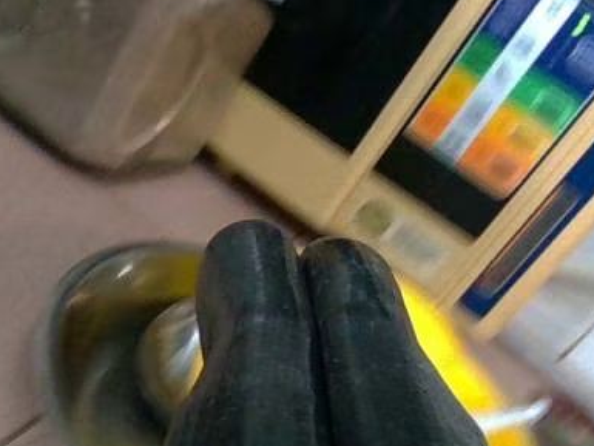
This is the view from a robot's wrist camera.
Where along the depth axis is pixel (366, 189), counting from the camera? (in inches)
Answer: 14.2
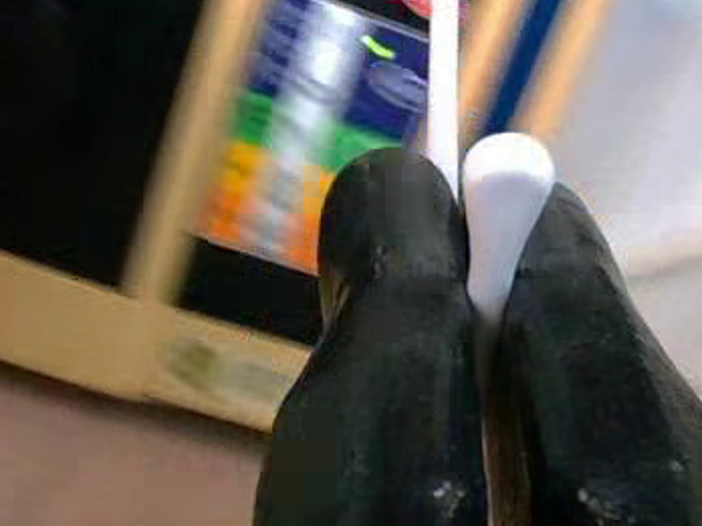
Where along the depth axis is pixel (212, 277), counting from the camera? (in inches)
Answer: 12.3
